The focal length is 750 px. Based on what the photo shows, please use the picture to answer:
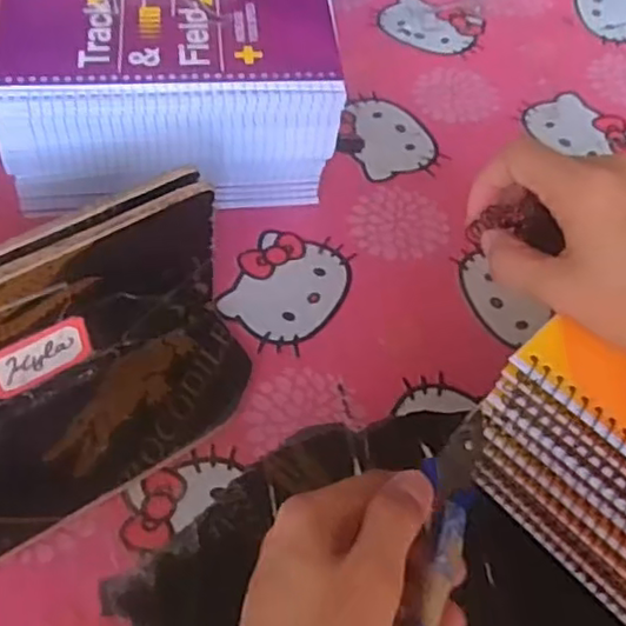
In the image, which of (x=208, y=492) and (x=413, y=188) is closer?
(x=208, y=492)

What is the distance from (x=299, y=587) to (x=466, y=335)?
0.23m

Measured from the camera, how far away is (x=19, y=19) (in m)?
0.42

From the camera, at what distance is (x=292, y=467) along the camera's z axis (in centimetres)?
41.9

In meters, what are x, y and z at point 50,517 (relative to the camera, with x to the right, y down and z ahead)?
(-0.136, 0.105, 0.386)

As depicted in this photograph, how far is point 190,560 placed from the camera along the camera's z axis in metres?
0.39

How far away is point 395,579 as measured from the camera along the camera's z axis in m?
0.30

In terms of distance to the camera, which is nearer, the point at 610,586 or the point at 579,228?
the point at 579,228

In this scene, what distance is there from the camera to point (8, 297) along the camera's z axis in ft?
1.09

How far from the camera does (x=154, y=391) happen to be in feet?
1.39

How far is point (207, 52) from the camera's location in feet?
1.39

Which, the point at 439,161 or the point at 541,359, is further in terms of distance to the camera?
the point at 439,161

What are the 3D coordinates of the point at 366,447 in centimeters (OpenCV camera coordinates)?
(2.9, 7.5, 43.2)

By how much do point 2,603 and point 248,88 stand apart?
29.6 centimetres

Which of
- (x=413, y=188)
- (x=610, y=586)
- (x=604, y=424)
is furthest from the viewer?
(x=413, y=188)

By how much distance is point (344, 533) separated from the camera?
0.31 meters

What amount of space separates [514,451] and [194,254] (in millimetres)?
190

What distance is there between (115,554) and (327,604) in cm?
13.9

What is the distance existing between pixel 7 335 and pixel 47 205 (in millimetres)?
139

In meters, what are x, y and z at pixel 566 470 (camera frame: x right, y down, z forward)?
(0.115, 0.071, 0.359)

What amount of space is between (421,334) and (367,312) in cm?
3.6

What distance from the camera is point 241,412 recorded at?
1.411 feet

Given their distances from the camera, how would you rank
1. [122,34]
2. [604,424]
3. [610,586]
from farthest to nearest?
1. [122,34]
2. [610,586]
3. [604,424]
